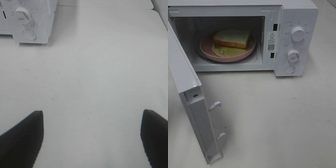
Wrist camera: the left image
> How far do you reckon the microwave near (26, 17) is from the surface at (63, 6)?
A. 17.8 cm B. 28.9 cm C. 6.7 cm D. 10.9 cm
B
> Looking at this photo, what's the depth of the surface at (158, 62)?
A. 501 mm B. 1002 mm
A
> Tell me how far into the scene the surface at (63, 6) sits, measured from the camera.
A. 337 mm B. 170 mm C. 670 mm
C
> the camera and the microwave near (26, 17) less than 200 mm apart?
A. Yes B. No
B
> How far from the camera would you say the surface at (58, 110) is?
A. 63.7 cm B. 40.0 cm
B
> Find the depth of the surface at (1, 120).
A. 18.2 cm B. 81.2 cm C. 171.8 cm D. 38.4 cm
D
